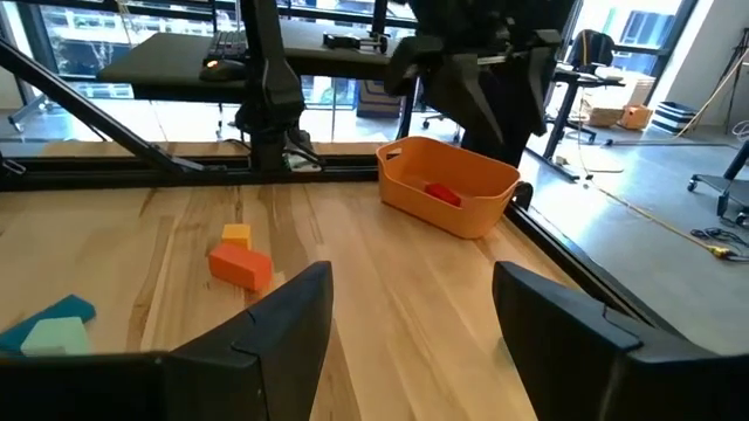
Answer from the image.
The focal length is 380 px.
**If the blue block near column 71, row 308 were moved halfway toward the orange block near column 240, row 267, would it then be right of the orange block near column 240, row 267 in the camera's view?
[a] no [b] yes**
a

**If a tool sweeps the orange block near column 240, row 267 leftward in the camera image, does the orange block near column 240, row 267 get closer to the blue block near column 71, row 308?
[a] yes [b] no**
a

